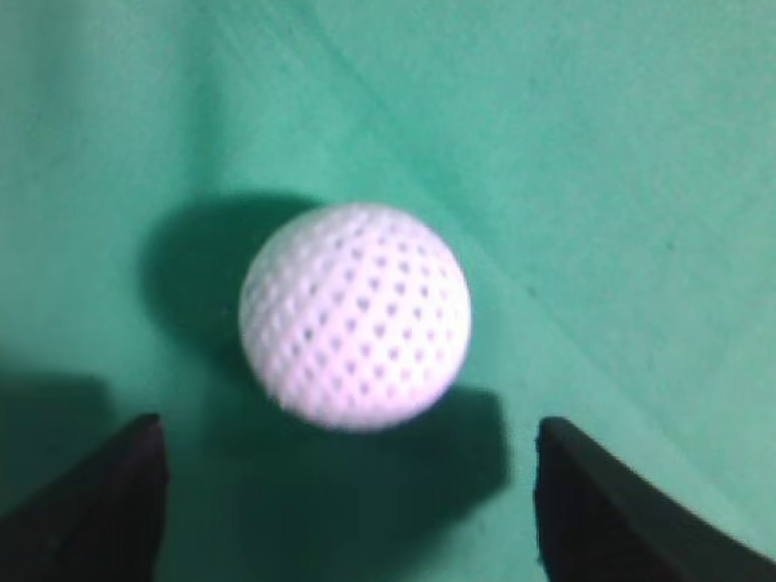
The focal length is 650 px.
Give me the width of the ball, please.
Around 42mm across.
